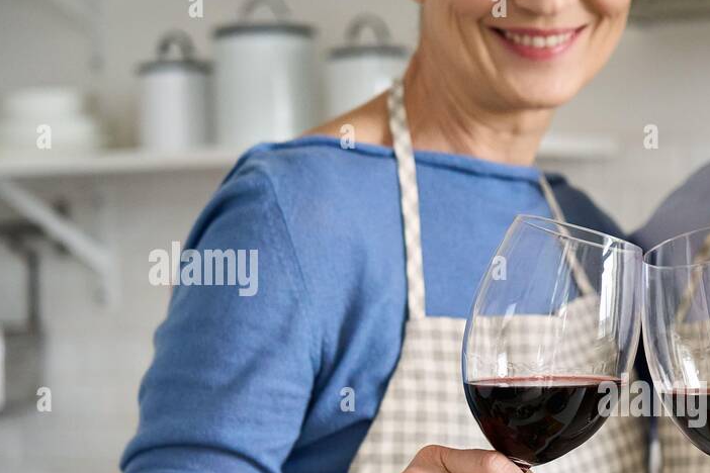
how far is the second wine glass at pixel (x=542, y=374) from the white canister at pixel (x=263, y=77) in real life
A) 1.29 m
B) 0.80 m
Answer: A)
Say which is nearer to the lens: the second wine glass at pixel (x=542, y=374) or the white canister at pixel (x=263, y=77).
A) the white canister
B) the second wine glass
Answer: B)
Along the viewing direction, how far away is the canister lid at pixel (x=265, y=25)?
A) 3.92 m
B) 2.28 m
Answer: B)
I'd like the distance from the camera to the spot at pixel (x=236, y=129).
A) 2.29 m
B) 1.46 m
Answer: A)
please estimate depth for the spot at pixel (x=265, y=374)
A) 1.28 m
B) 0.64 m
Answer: A)
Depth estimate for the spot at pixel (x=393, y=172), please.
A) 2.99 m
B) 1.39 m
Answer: B)
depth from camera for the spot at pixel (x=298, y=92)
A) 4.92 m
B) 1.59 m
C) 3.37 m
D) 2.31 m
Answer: D)
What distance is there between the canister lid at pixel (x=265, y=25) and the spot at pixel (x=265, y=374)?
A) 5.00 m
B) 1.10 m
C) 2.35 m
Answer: B)
